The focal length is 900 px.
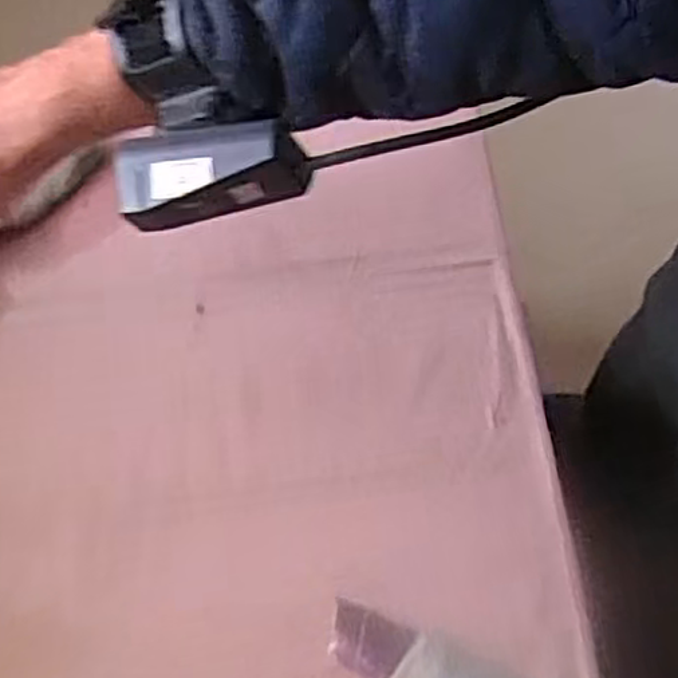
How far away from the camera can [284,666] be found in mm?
460

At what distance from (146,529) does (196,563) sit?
0.105ft

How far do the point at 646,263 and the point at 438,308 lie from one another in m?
0.509

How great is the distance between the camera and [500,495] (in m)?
0.483

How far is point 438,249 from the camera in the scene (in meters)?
0.533

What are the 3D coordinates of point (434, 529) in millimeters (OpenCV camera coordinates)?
(51, 98, 481)

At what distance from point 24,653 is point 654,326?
1.176 feet

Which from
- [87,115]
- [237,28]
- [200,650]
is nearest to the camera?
[237,28]

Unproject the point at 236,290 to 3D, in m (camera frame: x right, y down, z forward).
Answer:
(-0.060, -0.030, 0.539)

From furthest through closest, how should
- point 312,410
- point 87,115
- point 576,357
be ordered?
1. point 576,357
2. point 312,410
3. point 87,115

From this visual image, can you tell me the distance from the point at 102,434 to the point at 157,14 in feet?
0.878

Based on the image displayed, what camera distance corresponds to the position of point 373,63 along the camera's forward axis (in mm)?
301

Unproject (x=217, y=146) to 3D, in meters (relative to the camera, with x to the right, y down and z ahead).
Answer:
(-0.044, -0.070, 0.324)

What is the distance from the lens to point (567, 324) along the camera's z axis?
966 mm

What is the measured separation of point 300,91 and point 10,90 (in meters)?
0.121

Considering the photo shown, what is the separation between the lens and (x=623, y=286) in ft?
3.140

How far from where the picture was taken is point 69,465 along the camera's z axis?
1.677 feet

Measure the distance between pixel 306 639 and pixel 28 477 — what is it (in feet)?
0.567

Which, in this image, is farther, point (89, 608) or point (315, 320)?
point (315, 320)

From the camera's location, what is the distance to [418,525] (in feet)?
1.584

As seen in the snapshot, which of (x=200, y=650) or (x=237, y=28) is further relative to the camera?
(x=200, y=650)

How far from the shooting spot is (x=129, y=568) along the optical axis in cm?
48.5

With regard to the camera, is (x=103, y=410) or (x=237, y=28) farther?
(x=103, y=410)
